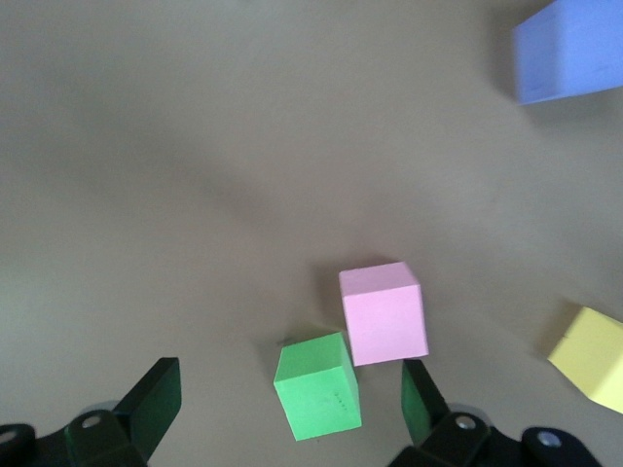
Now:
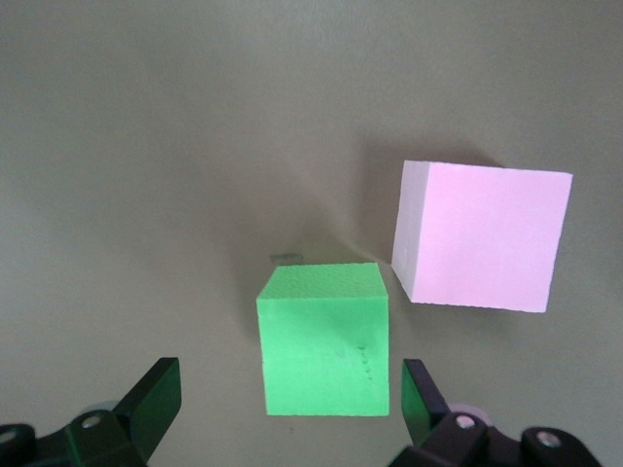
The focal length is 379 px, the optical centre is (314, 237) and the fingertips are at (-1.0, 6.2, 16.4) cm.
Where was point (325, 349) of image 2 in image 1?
[317, 400]
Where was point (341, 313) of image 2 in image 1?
[320, 380]
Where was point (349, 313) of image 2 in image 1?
[324, 378]
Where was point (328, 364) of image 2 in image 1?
[321, 407]
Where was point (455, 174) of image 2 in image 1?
[357, 300]
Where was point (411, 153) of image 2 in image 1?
[343, 266]
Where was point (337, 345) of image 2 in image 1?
[323, 396]
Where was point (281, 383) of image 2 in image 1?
[299, 423]
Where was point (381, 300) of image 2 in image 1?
[339, 368]
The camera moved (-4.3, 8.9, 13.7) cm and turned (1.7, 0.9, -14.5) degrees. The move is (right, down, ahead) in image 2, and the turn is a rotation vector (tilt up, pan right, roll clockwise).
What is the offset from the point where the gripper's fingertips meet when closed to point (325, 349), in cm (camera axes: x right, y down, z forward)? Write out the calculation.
Same point in image 1: (317, 400)
Lens distortion: small
Corrected for the turn = (317, 400) rotated by (-1.7, -0.9, 14.5) degrees = (268, 408)
Disparity in y = 408 - 349 = 59 px
Pixels from centre = 408 - 237 = 171 px
Depth = (focal length · move down - pixels from centre · move ahead) / disparity = (379 · 8.9 - 171 · 13.7) / 59 = (3373.1 - 2342.7) / 59 = 1030.4 / 59 = 17.5 cm
Right of the camera = (x - centre x) · depth / focal length = (325 - 314) · 17.5 / 379 = 0.5 cm
Down from the camera = (y - centre y) · depth / focal length = (349 - 237) · 17.5 / 379 = 5.2 cm
Offset = (right, down, depth) - fingertips = (0.5, 5.2, 17.5) - (-1.0, 6.2, 16.4) = (1.5, -1.0, 1.1) cm
Would the fingertips close on that exact spot? maybe
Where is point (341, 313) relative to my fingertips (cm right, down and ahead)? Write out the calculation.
Same point in image 1: (320, 380)
Lens distortion: small
Corrected for the turn = (320, 380) rotated by (-1.7, -0.9, 14.5) degrees = (276, 389)
Disparity in y = 389 - 313 = 76 px
Pixels from centre = 389 - 237 = 152 px
Depth = (focal length · move down - pixels from centre · move ahead) / disparity = (379 · 8.9 - 152 · 13.7) / 76 = (3373.1 - 2082.4) / 76 = 1290.7 / 76 = 17.0 cm
Right of the camera = (x - centre x) · depth / focal length = (341 - 314) · 17.0 / 379 = 1.2 cm
Down from the camera = (y - centre y) · depth / focal length = (313 - 237) · 17.0 / 379 = 3.4 cm
Offset = (right, down, depth) - fingertips = (1.2, 3.4, 17.0) - (-1.0, 6.2, 16.4) = (2.2, -2.8, 0.6) cm
Would the fingertips close on that exact spot? no
